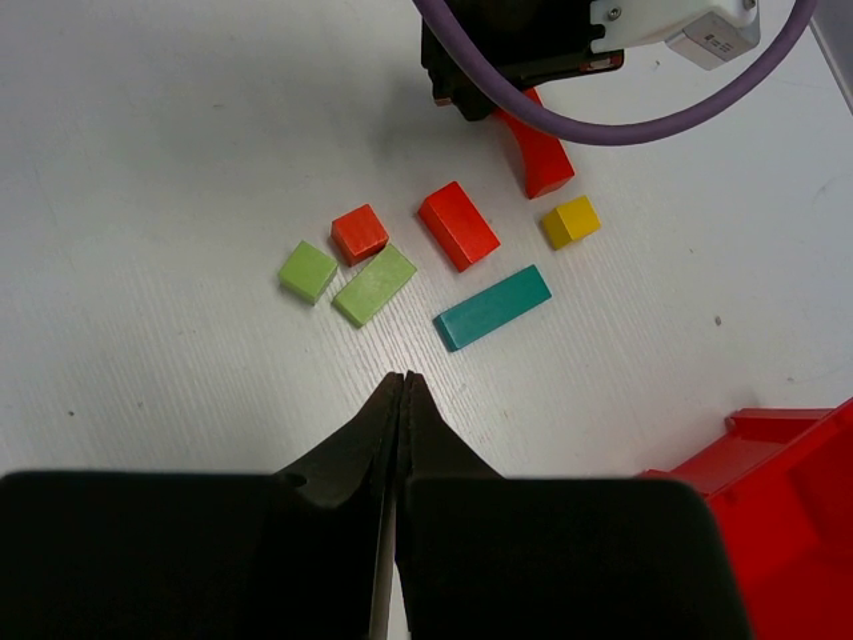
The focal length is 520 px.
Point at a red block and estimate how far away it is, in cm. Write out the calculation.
Location: (448, 212)
Edge pixels: (434, 194), (480, 258)
Size in the image = √((480 - 434)² + (258 - 194)²) = 79 px
Real size ≈ 4.9 cm
Distance from the camera = focal length × real size / size in the image = 520 × 4.9 / 79 = 32.3 cm
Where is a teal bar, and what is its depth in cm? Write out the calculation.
Location: (523, 292)
Edge pixels: (441, 336), (543, 281)
Size in the image = √((543 - 441)² + (336 - 281)²) = 116 px
Real size ≈ 7.8 cm
Distance from the camera = focal length × real size / size in the image = 520 × 7.8 / 116 = 35.0 cm
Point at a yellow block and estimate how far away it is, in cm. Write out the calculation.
Location: (573, 220)
Edge pixels: (546, 234), (594, 210)
Size in the image = √((594 - 546)² + (234 - 210)²) = 54 px
Real size ≈ 3.4 cm
Distance from the camera = focal length × real size / size in the image = 520 × 3.4 / 54 = 32.7 cm
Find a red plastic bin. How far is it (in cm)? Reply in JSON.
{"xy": [792, 506], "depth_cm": 36.9}
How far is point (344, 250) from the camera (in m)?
0.316
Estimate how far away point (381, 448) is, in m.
0.091
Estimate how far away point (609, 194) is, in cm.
37.9
